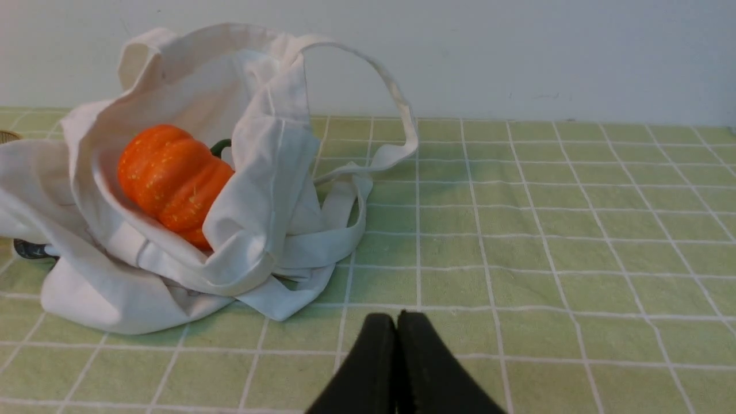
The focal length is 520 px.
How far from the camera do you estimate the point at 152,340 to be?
325 millimetres

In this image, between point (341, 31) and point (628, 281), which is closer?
point (628, 281)

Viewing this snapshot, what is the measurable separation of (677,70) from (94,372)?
1.890 ft

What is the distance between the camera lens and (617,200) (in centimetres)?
45.3

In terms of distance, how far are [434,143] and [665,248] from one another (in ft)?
0.746

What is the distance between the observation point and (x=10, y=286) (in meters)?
0.361

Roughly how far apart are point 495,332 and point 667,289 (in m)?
0.135

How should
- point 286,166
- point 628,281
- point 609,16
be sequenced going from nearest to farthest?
point 286,166 → point 628,281 → point 609,16

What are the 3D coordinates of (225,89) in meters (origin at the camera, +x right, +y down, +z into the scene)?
(-0.109, -0.094, 0.399)

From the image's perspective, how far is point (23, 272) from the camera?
371mm

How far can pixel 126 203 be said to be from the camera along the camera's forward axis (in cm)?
33.1

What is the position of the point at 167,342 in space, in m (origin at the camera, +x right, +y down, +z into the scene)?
(-0.124, 0.080, 0.323)

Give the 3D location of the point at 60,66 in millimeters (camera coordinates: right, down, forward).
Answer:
(-329, -157, 561)

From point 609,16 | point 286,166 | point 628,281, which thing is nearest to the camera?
point 286,166

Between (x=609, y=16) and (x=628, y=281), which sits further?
(x=609, y=16)

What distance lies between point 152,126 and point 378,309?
8.06 inches

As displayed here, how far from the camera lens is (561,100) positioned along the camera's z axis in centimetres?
55.9

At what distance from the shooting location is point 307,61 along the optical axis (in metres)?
0.553

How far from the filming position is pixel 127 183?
32.1 cm

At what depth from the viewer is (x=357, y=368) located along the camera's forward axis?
3.57 inches

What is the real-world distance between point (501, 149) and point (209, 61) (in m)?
0.289

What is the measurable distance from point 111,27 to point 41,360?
0.359m
